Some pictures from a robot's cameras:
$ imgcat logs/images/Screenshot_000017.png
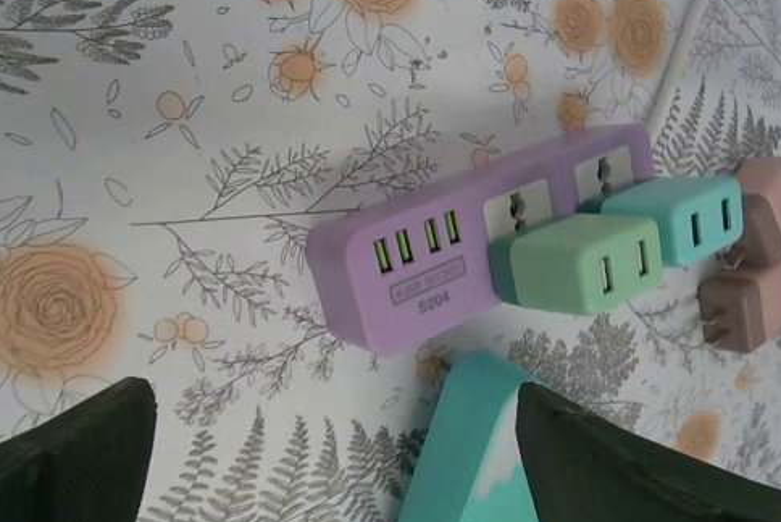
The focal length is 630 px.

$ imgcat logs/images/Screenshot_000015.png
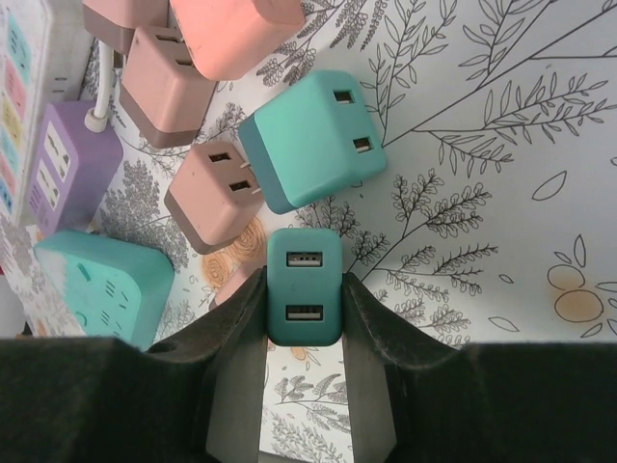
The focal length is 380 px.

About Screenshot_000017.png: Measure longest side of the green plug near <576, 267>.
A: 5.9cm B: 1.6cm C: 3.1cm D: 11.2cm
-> A
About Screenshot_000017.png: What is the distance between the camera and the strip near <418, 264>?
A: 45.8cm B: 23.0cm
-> B
